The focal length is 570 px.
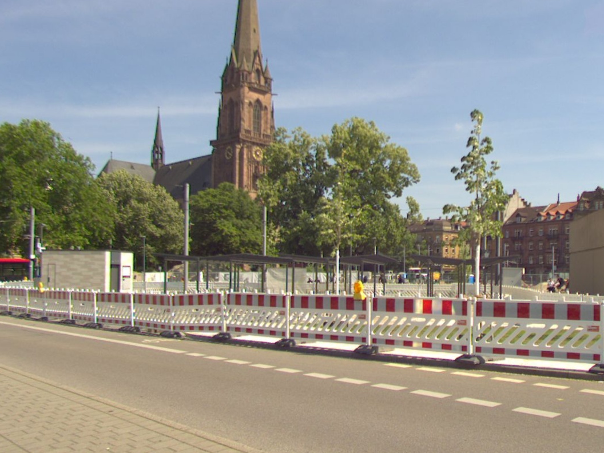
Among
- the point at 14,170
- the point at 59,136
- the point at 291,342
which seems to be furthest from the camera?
the point at 59,136

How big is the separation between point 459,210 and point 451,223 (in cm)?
115

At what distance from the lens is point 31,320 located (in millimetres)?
22448

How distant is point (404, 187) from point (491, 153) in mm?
55093

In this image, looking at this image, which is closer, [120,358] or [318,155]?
[120,358]

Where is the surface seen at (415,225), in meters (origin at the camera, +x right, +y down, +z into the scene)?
(14.28, -0.18, 70.19)

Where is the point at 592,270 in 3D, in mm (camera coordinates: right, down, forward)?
(13833, 2000, 25540)

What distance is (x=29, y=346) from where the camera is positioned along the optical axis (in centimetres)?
1311

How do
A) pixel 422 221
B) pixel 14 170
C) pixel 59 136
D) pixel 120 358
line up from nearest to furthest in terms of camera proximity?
1. pixel 120 358
2. pixel 422 221
3. pixel 14 170
4. pixel 59 136

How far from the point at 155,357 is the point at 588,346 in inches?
410

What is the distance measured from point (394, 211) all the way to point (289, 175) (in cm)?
1390

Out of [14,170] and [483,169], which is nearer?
[483,169]

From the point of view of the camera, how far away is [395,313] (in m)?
10.4

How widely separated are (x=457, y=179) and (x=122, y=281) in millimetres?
23938

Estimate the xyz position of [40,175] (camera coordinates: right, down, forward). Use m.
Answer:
(-31.45, -5.86, 75.23)

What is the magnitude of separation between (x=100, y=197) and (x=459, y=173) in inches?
2979

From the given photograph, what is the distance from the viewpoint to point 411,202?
70164 mm

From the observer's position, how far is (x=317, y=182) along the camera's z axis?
69950mm

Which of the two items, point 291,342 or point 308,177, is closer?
point 291,342

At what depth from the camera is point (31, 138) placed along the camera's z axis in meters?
75.9

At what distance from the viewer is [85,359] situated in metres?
11.0

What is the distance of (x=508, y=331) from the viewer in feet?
62.9

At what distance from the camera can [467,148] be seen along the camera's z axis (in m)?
14.7
